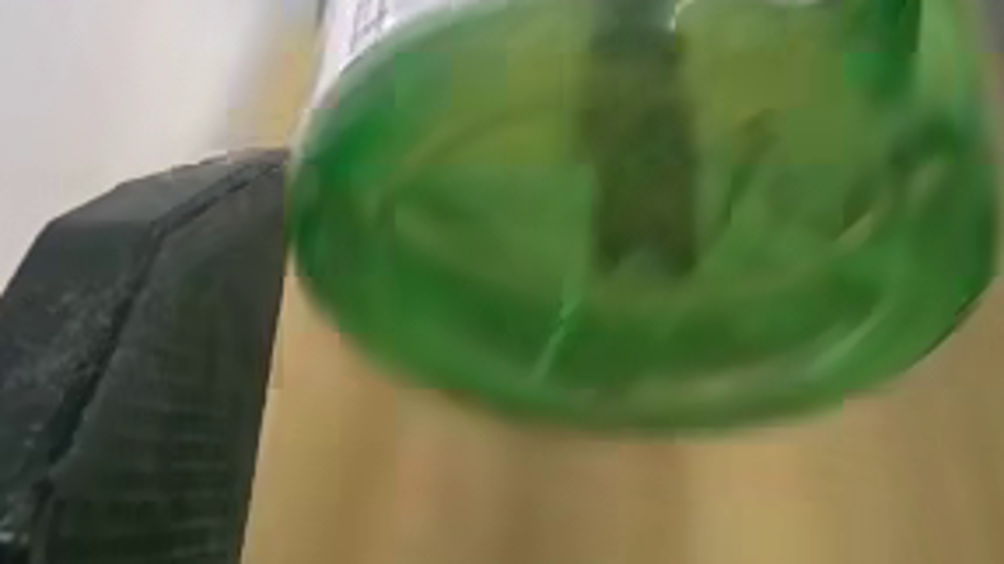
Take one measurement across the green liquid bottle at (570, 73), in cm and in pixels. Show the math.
Physical size ≈ 4.6 cm
Edge pixels: (320, 73), (977, 73)
Size in pixels = 977 - 320 = 657 px
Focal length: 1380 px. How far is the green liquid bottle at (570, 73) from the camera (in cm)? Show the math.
Depth = focal length * physical size / size in pixels = 1380 * 4.6 / 657 = 9.7 cm
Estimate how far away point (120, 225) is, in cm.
8.0
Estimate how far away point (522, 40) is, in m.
0.087
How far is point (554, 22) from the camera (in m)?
0.086
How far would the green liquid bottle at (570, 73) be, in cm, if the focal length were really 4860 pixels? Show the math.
Depth = focal length * physical size / size in pixels = 4860 * 4.6 / 657 = 34.0 cm
